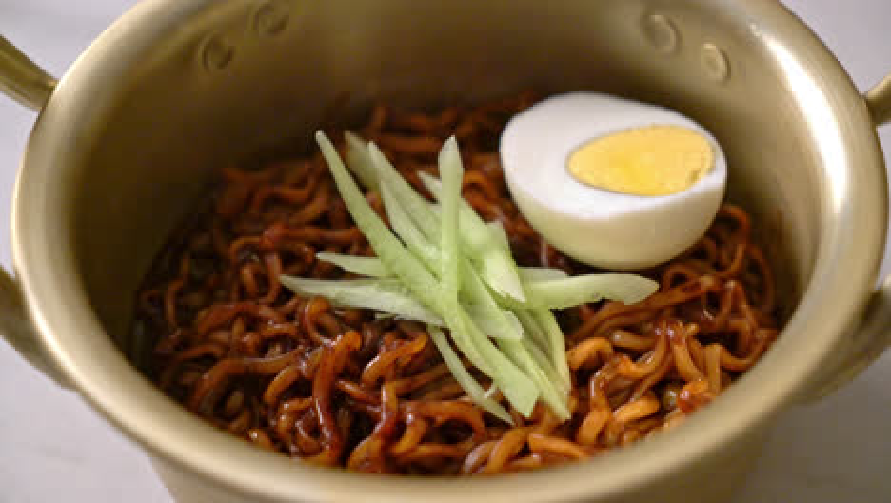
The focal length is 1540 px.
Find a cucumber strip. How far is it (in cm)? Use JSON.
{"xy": [379, 231], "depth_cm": 36.4}
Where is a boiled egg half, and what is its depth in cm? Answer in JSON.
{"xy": [613, 178], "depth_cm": 36.4}
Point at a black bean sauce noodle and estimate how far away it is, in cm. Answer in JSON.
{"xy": [400, 364], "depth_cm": 35.1}
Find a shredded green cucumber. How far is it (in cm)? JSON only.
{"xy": [459, 281], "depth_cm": 35.5}
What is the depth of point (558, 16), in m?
0.389
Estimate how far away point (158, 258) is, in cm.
38.8
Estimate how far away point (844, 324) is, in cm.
29.6
